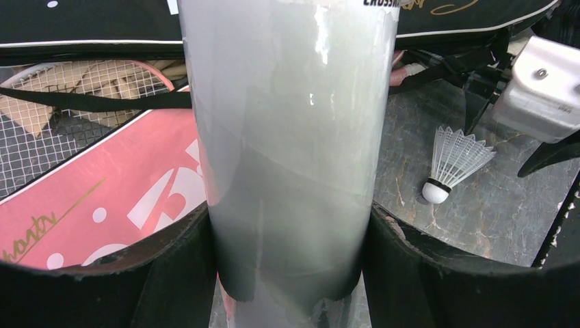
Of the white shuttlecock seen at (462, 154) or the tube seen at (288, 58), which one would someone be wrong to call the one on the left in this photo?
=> the white shuttlecock
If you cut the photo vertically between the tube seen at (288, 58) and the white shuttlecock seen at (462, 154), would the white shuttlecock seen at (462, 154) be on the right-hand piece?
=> yes
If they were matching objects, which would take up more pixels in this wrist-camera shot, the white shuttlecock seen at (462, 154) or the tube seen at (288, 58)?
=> the tube
